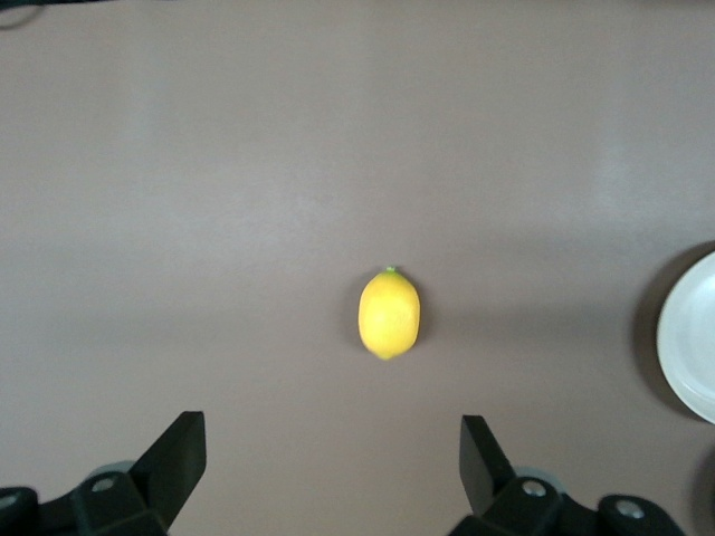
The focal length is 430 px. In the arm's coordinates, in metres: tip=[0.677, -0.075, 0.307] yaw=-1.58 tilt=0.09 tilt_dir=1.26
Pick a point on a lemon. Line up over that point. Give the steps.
Lemon: at (388, 317)
Going straight down, the gripper lands at: (373, 319)
Offset right in the picture ≈ 0.014 m
Offset up in the picture ≈ 0.002 m
Picture right, in the arm's axes = (cos(yaw), sin(yaw)) = (cos(-1.58), sin(-1.58)) = (-0.009, -1.000)
Picture up, in the arm's axes = (-sin(yaw), cos(yaw)) = (1.000, -0.009)
Move = offset right · picture right + offset up · picture up = 0.014 · (-0.009, -1.000) + 0.002 · (1.000, -0.009) = (0.002, -0.014) m
Goal = tip + move = (0.677, -0.075) + (0.002, -0.014) = (0.679, -0.089) m
Length of the move = √(0.002² + (-0.014)²) = 0.014 m
Lined up before the move (within 0.02 m)? 0.014 < 0.02, so yes
